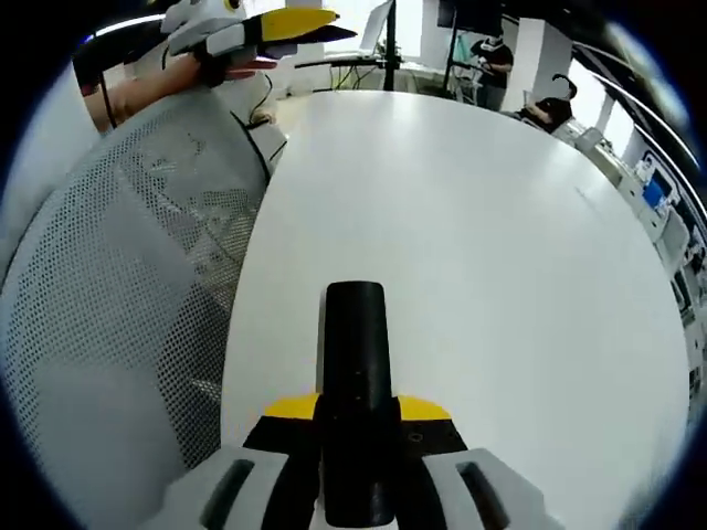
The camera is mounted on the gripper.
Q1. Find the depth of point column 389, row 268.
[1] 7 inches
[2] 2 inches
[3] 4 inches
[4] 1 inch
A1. [1] 7 inches

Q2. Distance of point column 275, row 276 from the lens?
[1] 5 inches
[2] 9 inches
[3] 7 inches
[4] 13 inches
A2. [3] 7 inches

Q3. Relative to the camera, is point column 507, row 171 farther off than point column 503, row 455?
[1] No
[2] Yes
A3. [2] Yes

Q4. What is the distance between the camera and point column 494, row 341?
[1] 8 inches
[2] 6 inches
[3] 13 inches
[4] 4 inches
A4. [2] 6 inches

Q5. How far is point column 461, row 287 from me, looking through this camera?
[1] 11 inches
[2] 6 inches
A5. [2] 6 inches

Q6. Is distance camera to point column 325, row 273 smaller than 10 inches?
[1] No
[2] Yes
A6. [2] Yes

